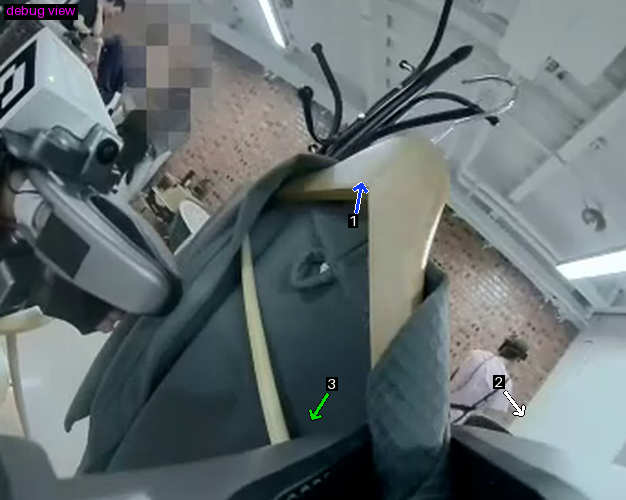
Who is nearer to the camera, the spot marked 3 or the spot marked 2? the spot marked 3
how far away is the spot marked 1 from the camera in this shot approx. 0.5 ft
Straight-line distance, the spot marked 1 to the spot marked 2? approx. 10.7 ft
